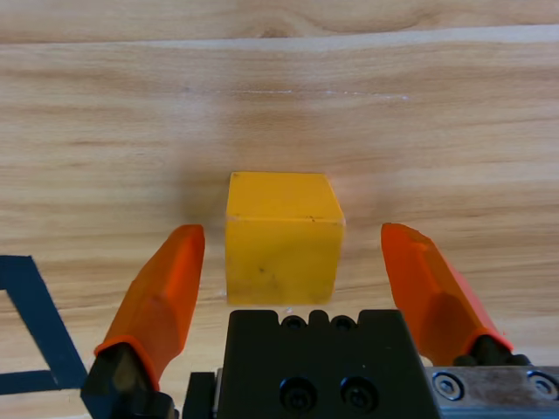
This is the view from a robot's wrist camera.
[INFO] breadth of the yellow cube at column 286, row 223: 3.9 cm
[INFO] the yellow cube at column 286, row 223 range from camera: 11.4 cm
